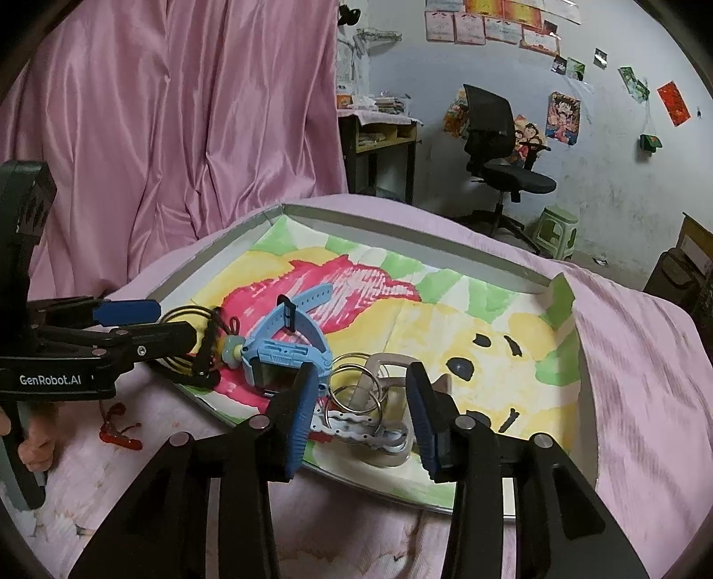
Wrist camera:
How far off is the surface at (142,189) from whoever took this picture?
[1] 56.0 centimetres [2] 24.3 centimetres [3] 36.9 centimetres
3

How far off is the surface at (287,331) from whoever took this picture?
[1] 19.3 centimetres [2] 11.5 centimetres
1

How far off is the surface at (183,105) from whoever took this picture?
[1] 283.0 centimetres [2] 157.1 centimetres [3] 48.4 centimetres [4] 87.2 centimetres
3

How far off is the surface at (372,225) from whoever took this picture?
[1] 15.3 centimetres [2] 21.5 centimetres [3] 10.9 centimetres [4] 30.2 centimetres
4

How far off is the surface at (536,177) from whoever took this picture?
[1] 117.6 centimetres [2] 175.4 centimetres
1

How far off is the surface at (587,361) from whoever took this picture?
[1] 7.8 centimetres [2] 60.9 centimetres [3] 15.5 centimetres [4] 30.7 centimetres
3

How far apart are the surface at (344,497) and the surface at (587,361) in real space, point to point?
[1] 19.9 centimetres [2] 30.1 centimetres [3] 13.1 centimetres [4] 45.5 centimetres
1

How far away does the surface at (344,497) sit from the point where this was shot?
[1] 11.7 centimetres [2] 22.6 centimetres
1

